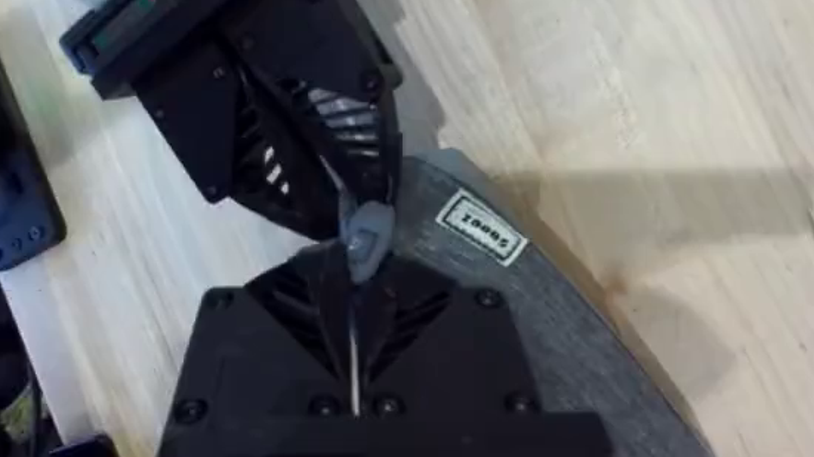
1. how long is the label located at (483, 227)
3.8 cm
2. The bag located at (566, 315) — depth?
21.7 cm
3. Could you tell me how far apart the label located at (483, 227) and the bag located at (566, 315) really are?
4.8 cm
